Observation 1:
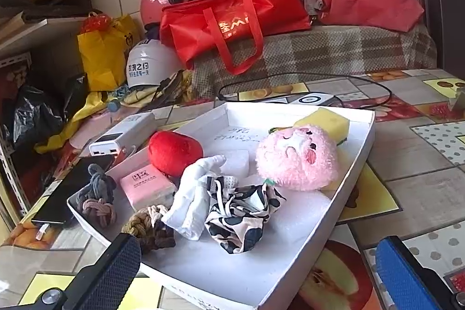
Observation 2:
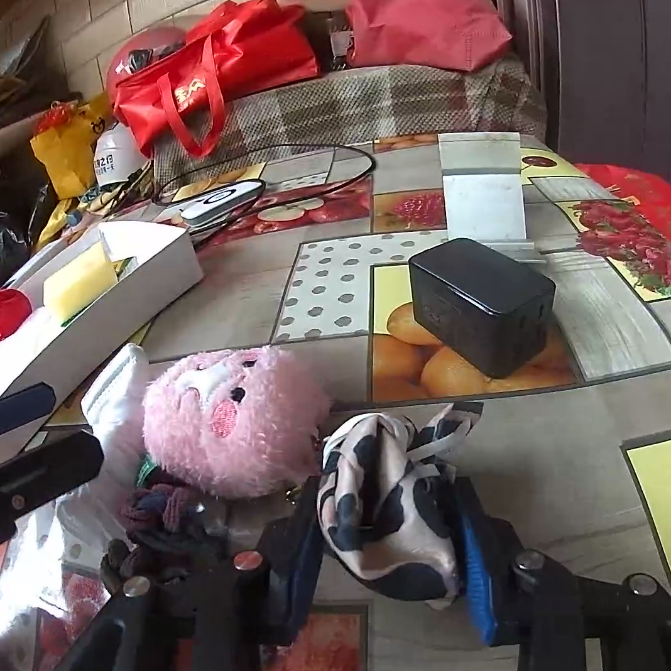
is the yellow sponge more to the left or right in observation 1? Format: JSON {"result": "right"}
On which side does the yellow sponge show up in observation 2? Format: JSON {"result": "left"}
